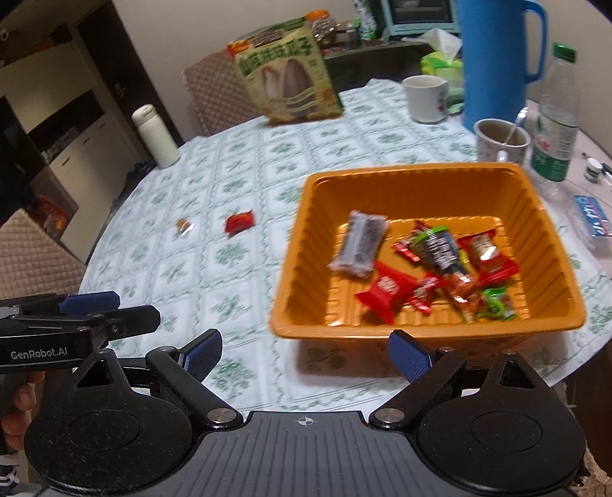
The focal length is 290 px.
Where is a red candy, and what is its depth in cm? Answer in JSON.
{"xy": [241, 221], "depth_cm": 41.1}
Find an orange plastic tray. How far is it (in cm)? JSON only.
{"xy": [472, 199], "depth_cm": 30.0}
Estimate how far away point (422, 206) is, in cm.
32.6
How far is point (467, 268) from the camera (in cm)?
27.0
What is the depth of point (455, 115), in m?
0.476
